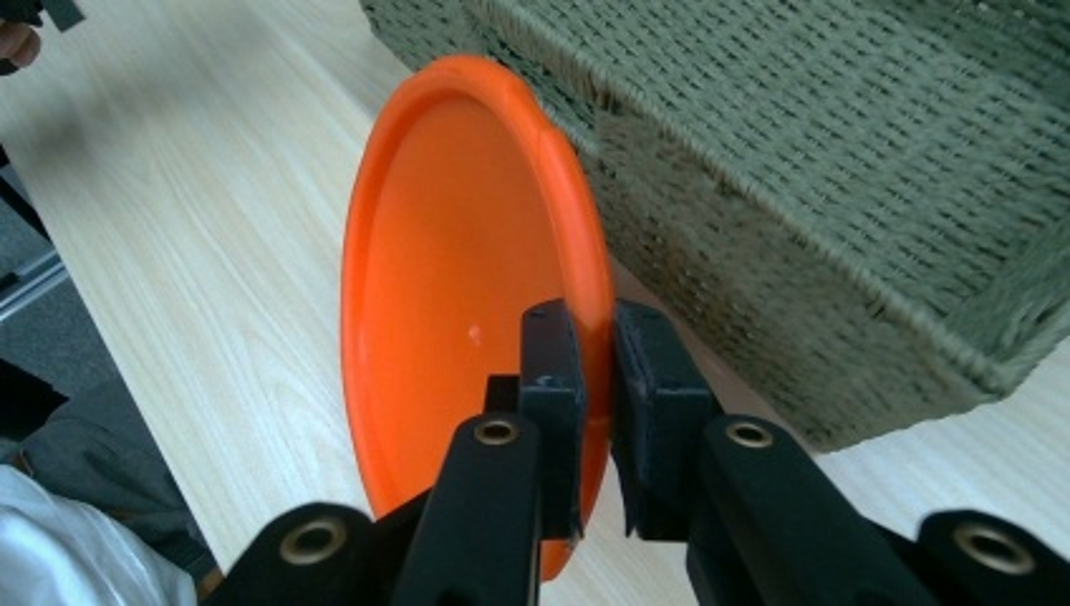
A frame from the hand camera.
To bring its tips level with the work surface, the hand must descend 161 mm.
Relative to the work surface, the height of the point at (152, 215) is 0 mm.
